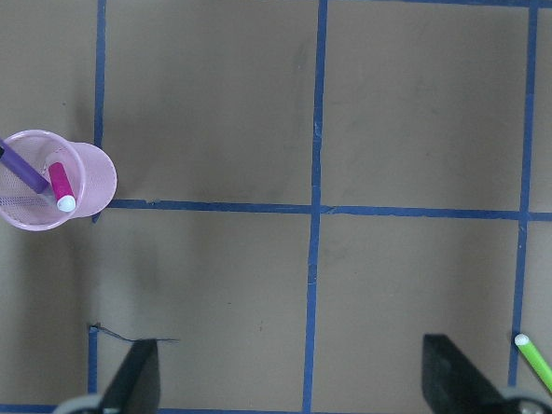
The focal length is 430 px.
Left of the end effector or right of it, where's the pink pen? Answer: left
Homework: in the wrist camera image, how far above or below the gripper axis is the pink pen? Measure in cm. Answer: 3.4 cm up
